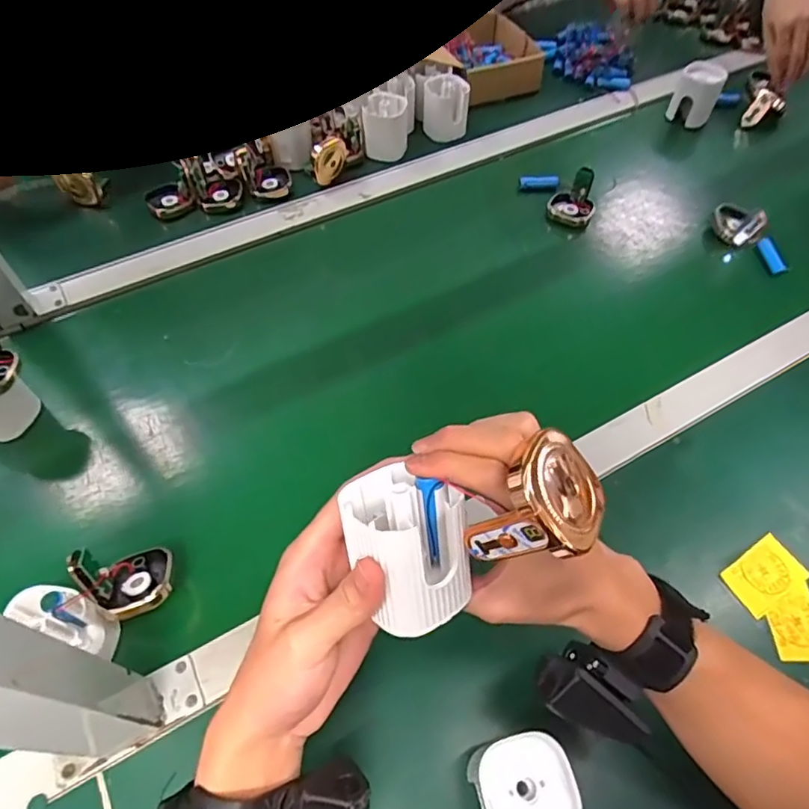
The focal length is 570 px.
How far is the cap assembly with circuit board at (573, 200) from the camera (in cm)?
71.7
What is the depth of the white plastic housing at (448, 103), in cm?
79.8
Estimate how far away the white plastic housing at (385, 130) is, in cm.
76.1
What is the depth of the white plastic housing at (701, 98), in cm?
82.2
